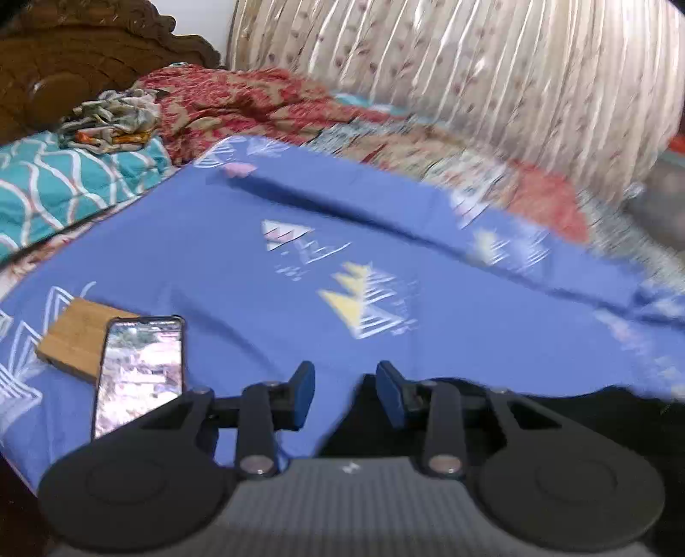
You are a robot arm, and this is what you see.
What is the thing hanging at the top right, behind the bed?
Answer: It is a light-coloured curtain with vertical stripes.
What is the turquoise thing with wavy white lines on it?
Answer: A pillow
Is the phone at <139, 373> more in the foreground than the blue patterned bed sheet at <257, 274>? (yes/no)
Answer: yes
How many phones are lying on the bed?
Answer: There is one phone on the bed.
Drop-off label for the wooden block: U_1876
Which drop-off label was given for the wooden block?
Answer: U_1876
